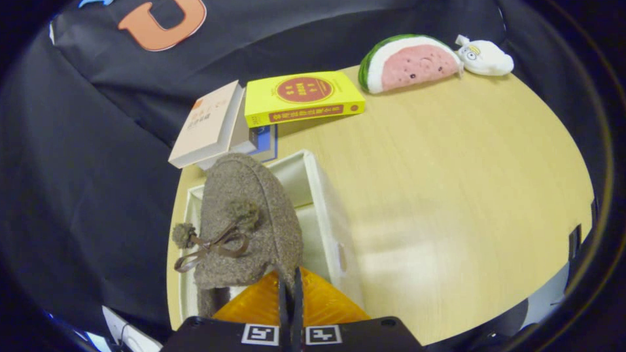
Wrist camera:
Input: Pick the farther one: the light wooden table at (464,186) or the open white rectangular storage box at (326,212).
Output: the light wooden table
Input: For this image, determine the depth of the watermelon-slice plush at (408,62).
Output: about 15.5 in
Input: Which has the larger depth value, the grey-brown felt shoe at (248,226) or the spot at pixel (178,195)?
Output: the spot at pixel (178,195)
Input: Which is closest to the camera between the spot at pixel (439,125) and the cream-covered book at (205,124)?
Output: the spot at pixel (439,125)
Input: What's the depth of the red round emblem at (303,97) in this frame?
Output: about 17.9 in
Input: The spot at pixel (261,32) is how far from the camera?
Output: about 20.7 in
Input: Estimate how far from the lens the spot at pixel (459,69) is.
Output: about 15.8 in
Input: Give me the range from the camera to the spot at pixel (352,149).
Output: about 16.9 in
